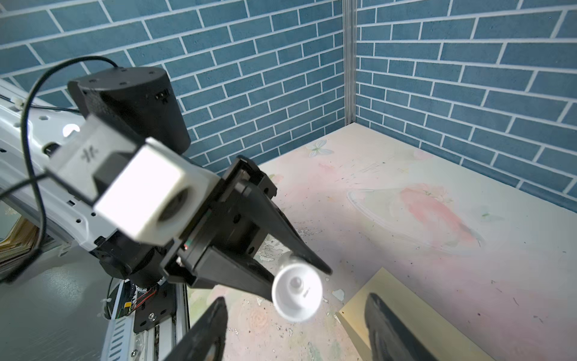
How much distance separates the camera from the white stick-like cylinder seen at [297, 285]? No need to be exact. 12 centimetres.
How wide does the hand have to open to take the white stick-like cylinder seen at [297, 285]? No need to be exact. 3 centimetres.
